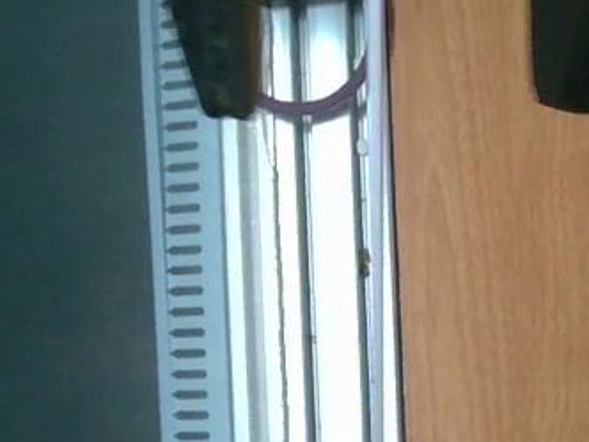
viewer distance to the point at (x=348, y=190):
361 millimetres
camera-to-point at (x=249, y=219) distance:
372 millimetres
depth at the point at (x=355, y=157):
362 millimetres
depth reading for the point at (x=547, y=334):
333 millimetres
